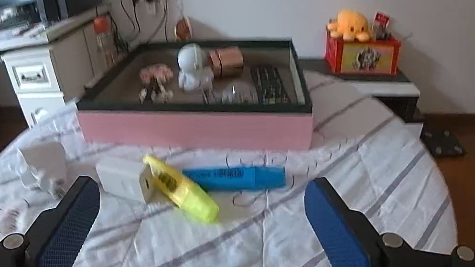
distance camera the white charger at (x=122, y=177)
25.5 centimeters
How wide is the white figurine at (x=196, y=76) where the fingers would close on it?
4.4 centimeters
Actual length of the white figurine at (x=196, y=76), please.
6.6 centimeters
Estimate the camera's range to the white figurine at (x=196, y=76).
43.0 centimeters
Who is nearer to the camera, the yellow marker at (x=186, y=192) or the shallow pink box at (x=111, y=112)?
the yellow marker
